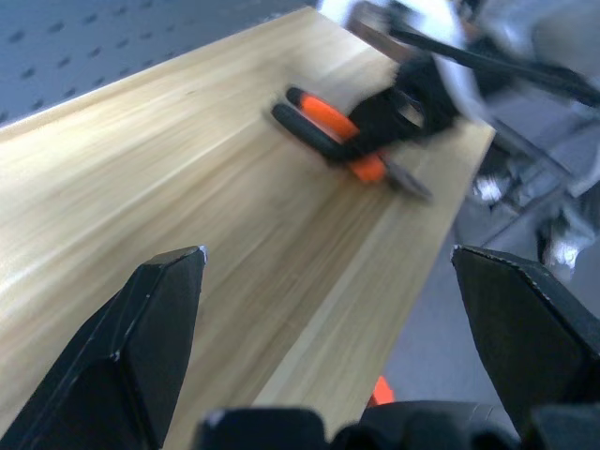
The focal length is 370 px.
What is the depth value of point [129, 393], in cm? Maybe 6.4cm.
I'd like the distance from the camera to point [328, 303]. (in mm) The camera is 241mm from point [328, 303].
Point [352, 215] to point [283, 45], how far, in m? About 0.237m, straight-line.
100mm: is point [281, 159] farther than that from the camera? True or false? true
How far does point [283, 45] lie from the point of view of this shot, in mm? About 414mm.
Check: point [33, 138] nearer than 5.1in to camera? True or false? false
